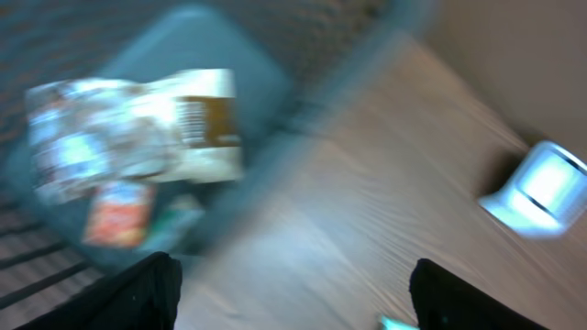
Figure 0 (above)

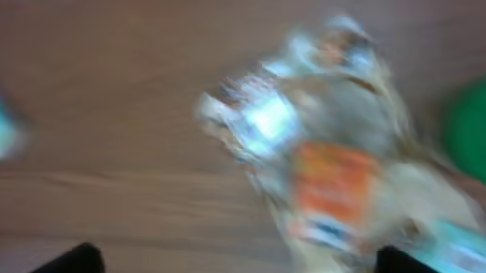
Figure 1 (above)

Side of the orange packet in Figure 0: left.
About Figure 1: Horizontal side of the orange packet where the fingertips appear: left
